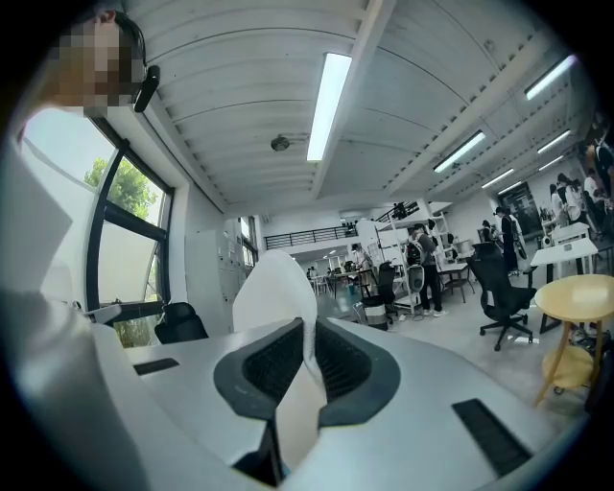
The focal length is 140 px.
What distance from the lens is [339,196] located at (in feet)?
10.48

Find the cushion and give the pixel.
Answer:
[277, 288]

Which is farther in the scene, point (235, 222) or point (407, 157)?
point (235, 222)

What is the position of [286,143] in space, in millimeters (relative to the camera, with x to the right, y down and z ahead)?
(-243, -1073, 1317)

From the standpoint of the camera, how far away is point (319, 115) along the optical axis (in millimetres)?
1061

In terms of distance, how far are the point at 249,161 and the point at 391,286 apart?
3.24 metres

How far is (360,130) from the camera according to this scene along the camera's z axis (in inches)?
64.84

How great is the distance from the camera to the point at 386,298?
8.172ft

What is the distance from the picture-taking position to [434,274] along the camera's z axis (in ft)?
6.68

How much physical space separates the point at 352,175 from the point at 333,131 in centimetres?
137.1

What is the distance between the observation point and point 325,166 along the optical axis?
2060 mm

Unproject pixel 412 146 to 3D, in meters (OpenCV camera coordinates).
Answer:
(1.789, -1.749, 1.922)

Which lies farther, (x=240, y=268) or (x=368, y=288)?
(x=368, y=288)

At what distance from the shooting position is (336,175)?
2.62 m

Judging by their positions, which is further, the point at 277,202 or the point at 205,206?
the point at 277,202

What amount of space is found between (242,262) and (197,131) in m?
1.94

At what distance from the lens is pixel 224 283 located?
1453mm

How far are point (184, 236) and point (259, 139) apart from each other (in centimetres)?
152.0
